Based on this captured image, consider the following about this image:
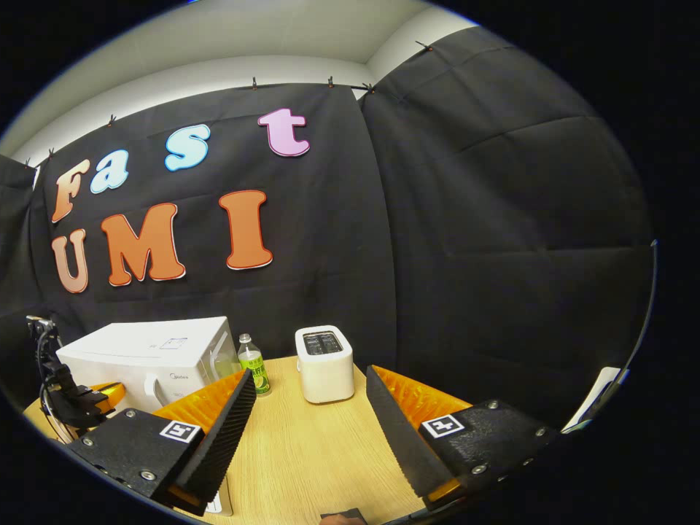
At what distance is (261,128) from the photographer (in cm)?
74.1

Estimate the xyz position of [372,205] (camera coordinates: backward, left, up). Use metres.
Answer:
(-0.902, -0.094, 0.257)

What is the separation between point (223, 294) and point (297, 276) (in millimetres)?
274

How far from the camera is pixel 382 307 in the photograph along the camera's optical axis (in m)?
0.916

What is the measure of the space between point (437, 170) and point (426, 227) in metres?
0.235

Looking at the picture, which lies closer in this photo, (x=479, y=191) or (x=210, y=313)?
(x=479, y=191)

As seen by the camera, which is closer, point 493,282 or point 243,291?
point 493,282

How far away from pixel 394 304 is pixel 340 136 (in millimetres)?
829

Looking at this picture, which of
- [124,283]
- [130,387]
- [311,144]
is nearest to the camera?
[130,387]

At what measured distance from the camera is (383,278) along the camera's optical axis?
917 mm

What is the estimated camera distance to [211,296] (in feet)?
2.259

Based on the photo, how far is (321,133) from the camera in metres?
0.831

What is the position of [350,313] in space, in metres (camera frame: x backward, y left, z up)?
(-0.868, -0.005, -0.221)

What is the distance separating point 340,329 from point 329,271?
254mm

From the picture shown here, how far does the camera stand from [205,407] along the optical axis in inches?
3.12

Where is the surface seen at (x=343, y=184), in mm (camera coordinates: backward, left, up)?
(-861, 15, 345)

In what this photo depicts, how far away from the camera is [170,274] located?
62.8 centimetres

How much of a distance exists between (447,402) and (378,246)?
830 millimetres

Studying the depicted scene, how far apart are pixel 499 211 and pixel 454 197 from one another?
0.550 ft

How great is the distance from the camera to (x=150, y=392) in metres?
0.216

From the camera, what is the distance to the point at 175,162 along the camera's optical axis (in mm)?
615

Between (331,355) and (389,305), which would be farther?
(389,305)

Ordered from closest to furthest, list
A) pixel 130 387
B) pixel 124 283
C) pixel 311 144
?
pixel 130 387 < pixel 124 283 < pixel 311 144
